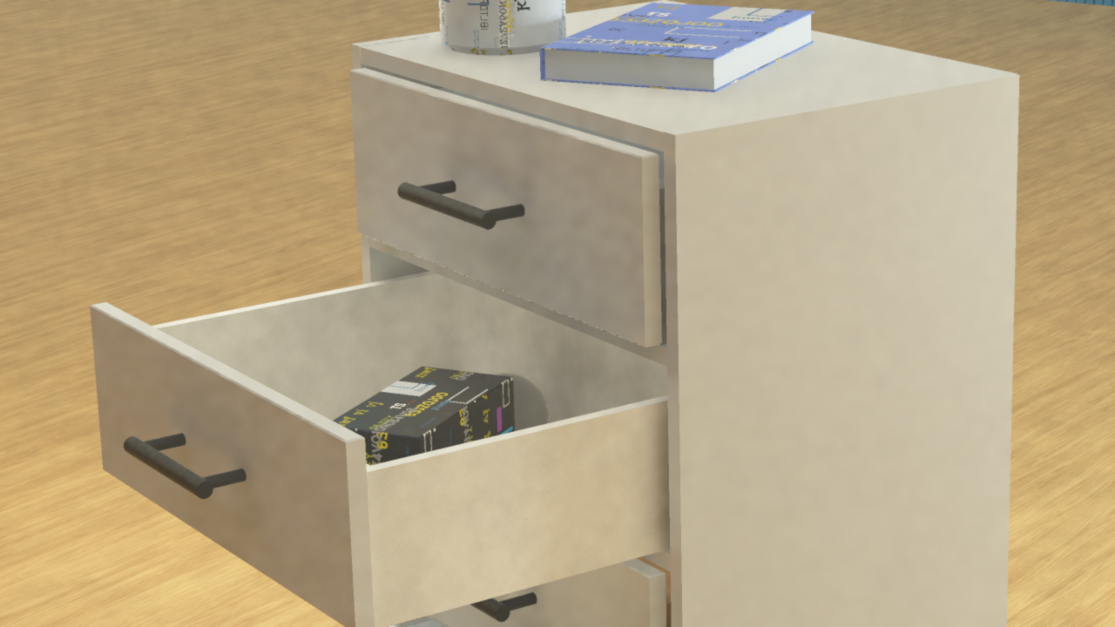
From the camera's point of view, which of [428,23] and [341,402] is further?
[428,23]

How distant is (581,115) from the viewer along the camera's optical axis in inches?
61.54

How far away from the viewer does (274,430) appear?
1501 millimetres

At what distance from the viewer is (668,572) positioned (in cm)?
187.3

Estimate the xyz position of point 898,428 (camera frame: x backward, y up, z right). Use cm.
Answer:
(-163.2, -7.2, 21.3)

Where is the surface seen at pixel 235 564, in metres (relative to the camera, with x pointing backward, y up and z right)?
(-2.299, -0.221, -0.283)

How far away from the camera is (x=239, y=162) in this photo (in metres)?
3.824

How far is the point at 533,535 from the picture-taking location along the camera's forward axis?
4.973ft

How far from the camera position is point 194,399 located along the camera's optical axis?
1.588m

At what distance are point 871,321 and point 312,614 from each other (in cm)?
75.0

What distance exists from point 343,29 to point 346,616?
11.443ft

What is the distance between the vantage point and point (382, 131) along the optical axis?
5.734 ft

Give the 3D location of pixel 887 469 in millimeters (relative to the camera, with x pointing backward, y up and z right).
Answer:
(-1634, -98, 206)

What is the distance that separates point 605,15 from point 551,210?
32.5cm

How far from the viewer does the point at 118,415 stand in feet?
5.563

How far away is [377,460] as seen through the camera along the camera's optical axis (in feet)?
5.030

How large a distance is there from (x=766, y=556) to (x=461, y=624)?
274 mm

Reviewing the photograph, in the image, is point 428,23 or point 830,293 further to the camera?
point 428,23

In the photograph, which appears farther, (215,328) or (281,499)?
(215,328)

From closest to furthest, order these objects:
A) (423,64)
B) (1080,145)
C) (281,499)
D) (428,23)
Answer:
(281,499), (423,64), (1080,145), (428,23)

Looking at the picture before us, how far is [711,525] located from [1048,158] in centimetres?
225.8

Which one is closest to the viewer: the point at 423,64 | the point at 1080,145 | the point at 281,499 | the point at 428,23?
the point at 281,499

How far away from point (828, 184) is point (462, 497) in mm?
291
